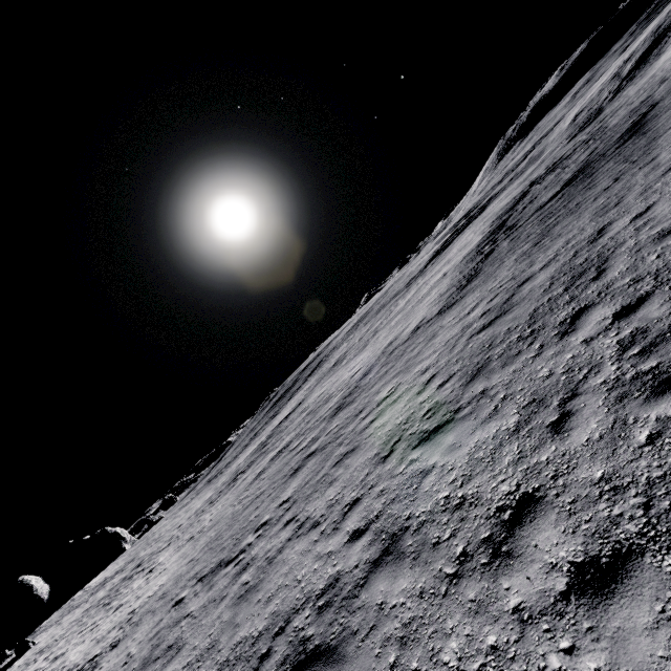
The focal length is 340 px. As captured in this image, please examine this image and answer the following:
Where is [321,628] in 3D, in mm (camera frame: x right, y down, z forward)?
(-204, 4220, 4832)

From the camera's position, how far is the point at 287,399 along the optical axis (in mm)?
58188

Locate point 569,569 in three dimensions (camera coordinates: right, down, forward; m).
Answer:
(2.05, 2.05, 2.94)

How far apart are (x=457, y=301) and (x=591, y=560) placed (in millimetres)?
12634

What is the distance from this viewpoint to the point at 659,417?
339 centimetres

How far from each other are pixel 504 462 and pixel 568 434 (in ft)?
2.93

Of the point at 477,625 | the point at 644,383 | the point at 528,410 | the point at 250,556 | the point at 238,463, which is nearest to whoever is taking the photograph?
the point at 477,625

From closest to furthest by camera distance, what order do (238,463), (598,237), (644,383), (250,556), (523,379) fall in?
(644,383), (523,379), (598,237), (250,556), (238,463)

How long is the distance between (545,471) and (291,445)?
1731 cm

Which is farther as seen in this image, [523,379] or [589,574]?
[523,379]

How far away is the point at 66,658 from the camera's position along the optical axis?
17922 mm

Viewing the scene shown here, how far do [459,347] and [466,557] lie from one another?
21.5 feet

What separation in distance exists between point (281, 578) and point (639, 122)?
20786 millimetres

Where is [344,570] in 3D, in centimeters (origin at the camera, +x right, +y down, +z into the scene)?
(15, 386, 550)

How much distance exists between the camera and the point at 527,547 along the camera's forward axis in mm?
3385

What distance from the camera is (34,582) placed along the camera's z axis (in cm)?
4616

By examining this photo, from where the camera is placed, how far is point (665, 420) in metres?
3.32

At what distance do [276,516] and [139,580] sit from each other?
19.6m

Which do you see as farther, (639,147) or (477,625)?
(639,147)

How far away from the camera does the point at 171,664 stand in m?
7.81

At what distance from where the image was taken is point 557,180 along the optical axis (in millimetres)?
17453

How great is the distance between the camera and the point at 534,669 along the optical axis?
8.49 feet

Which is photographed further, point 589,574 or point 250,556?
point 250,556
